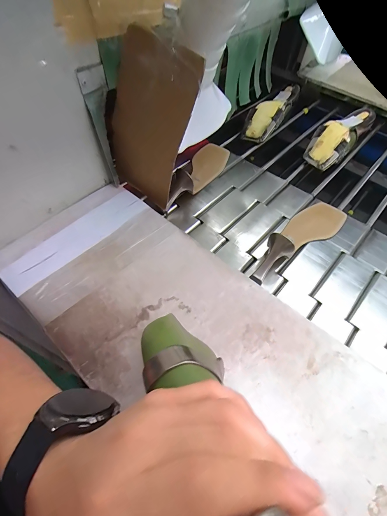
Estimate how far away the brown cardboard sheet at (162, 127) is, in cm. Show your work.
Edge pixels: (168, 41), (127, 183)
Actual size ≈ 24.5 cm
Apparent size = sqrt((168 - 127)^2 + (183 - 41)^2) = 148 px
Focal length ≈ 270 px
Distance = focal length * actual size / apparent size = 270 * 24.5 / 148 = 44.7 cm
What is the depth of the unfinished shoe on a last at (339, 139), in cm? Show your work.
Edge pixels: (365, 107), (313, 166)
Actual size ≈ 19.4 cm
Apparent size = sqrt((365 - 313)^2 + (166 - 107)^2) = 79 px
Distance = focal length * actual size / apparent size = 270 * 19.4 / 79 = 66.3 cm
